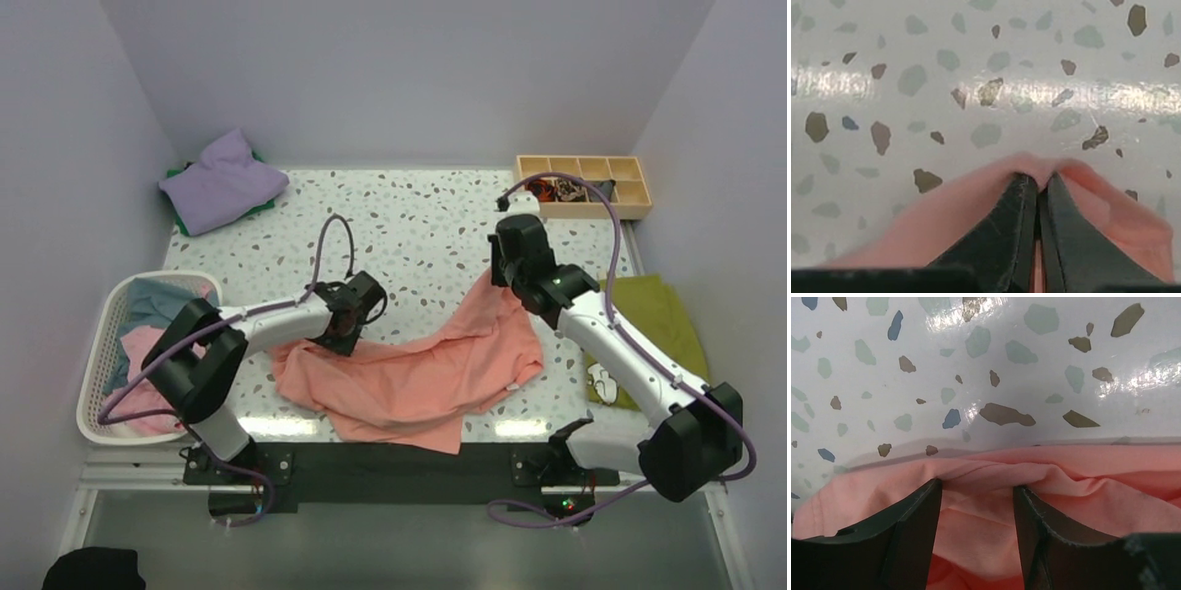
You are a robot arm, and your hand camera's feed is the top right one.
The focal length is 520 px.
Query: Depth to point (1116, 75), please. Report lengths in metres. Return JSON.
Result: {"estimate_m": 0.323}
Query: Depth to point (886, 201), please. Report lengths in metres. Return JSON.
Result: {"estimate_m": 0.333}
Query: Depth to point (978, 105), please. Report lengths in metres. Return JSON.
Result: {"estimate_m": 0.329}
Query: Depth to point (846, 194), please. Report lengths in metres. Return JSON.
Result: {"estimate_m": 0.334}
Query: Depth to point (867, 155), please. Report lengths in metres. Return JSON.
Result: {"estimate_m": 0.334}
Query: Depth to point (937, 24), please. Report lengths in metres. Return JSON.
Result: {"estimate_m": 0.331}
